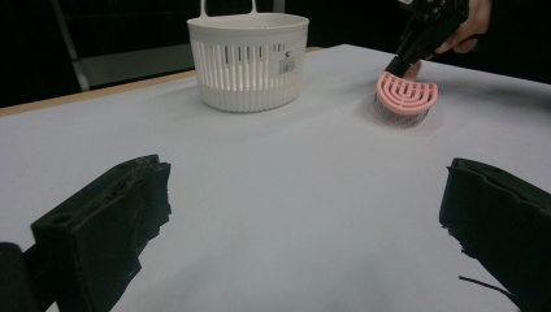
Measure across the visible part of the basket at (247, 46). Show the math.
True size: about 13.7 cm
Edges: (194, 56), (303, 56)
Apparent size = 303 - 194 = 109 px
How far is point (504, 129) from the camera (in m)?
0.340
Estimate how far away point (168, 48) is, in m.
1.800
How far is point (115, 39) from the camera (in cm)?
158.5
